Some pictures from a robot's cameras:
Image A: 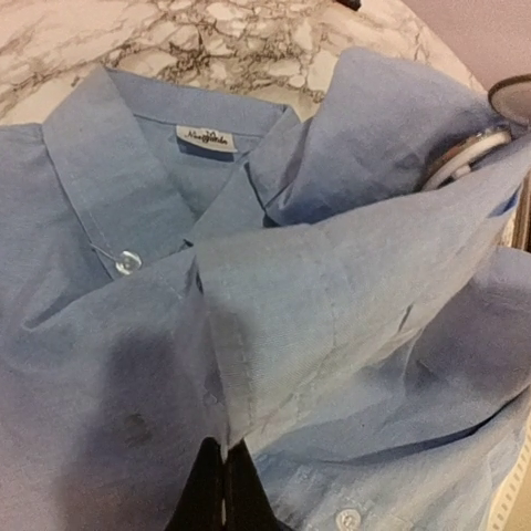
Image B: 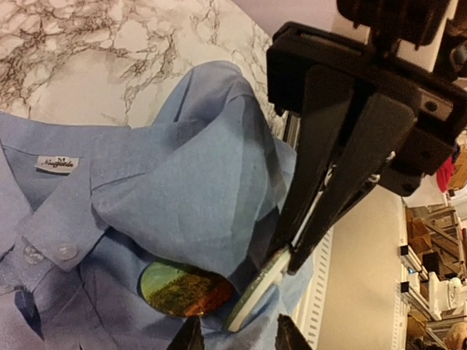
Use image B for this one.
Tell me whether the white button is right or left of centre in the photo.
Left.
